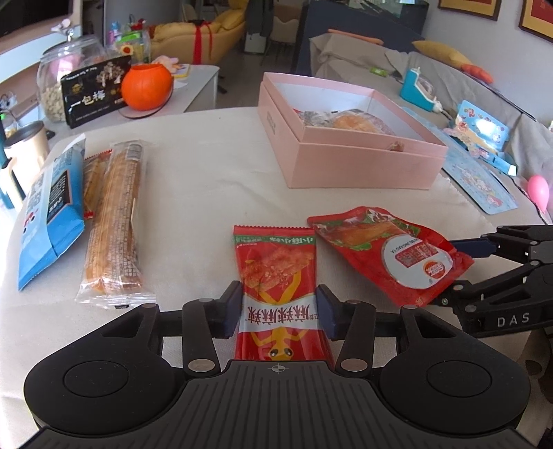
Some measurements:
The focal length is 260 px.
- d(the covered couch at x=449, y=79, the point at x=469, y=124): 479 millimetres
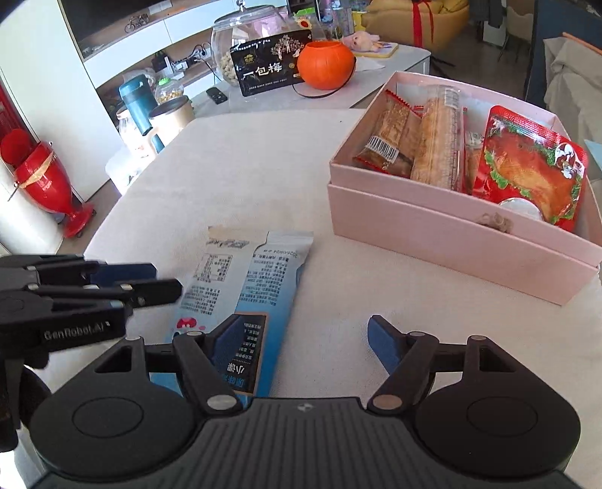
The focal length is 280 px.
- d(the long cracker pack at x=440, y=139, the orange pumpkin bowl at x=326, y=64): 526 millimetres
